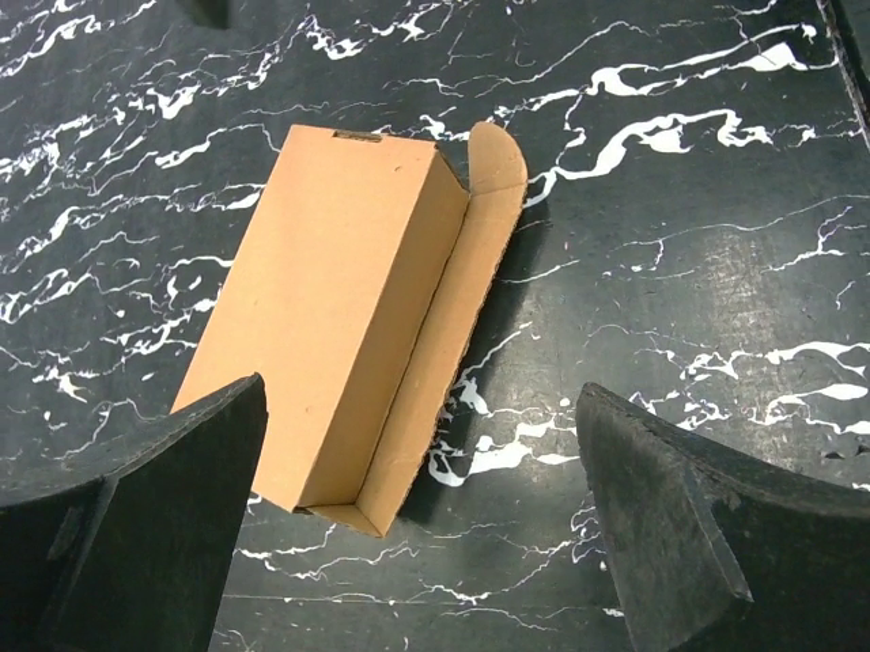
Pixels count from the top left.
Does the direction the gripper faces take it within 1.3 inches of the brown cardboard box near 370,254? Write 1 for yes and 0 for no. 0
